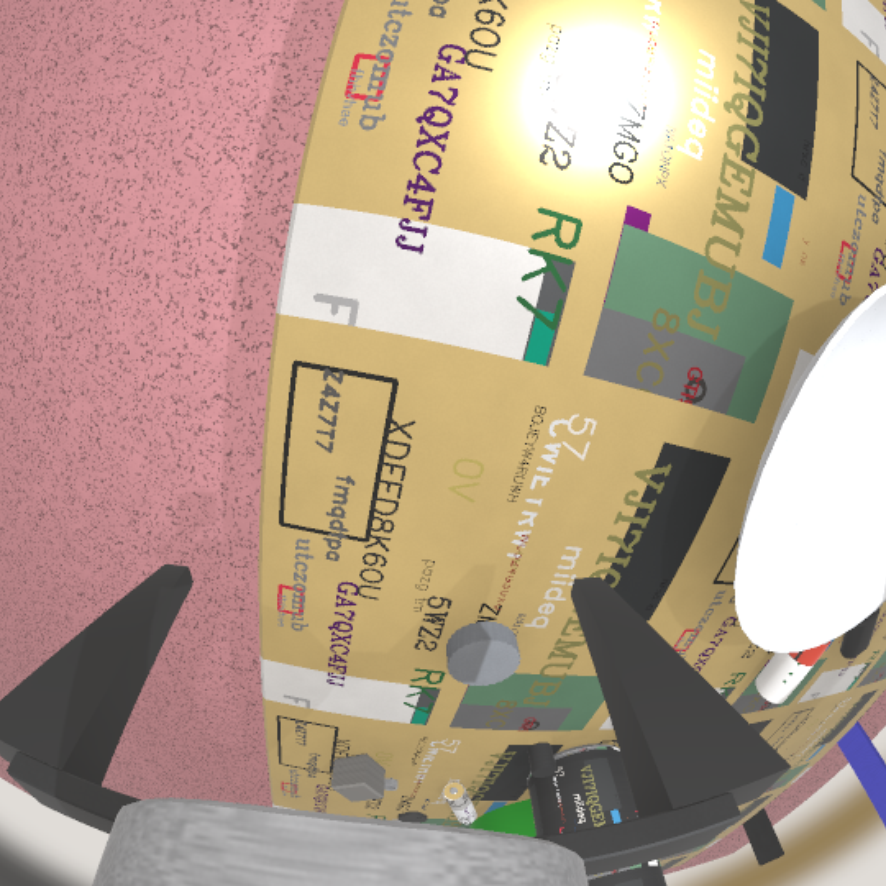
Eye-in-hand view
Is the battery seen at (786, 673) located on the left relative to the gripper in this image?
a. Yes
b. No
b
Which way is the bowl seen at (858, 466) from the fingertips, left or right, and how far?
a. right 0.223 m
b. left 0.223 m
a
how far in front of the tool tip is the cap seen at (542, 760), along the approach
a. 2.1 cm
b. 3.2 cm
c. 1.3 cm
b
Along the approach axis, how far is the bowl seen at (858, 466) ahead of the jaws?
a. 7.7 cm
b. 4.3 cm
b
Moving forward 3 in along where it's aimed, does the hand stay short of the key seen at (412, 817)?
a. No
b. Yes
a
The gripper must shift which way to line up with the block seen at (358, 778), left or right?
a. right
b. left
b
